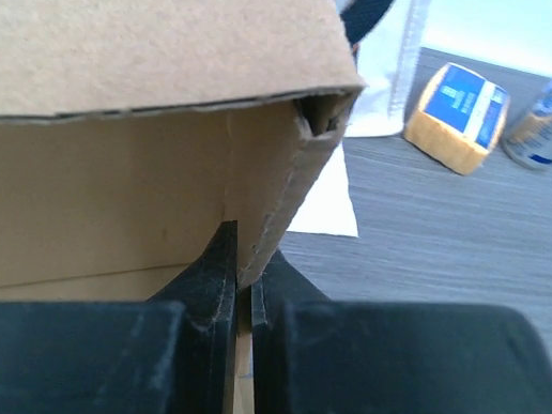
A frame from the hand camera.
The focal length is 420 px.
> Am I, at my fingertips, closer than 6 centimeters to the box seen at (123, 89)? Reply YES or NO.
NO
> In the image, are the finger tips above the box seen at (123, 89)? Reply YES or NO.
NO
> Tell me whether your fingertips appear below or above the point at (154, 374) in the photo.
above
